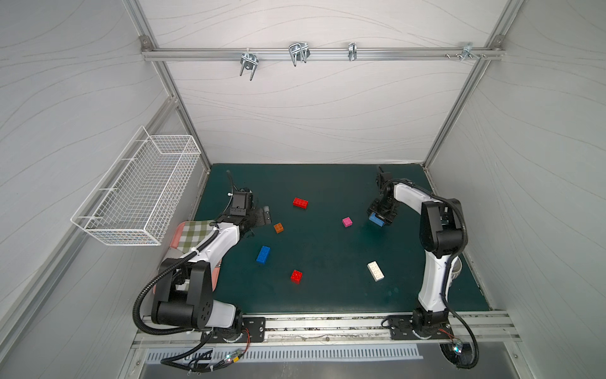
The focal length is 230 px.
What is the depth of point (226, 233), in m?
0.582
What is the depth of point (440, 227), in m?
0.570
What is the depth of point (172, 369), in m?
0.677
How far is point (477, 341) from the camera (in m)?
0.720
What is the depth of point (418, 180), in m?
1.205
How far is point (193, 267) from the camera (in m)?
0.464
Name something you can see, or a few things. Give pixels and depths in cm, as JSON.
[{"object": "white wire basket", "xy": [128, 205], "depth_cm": 67.8}, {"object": "aluminium top crossbar", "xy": [146, 53], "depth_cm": 77.9}, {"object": "metal ring clamp", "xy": [352, 53], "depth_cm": 79.9}, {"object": "red sloped lego brick", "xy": [302, 203], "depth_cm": 106.8}, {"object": "metal bracket clamp", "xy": [467, 51], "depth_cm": 78.5}]
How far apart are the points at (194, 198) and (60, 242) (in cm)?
63.6
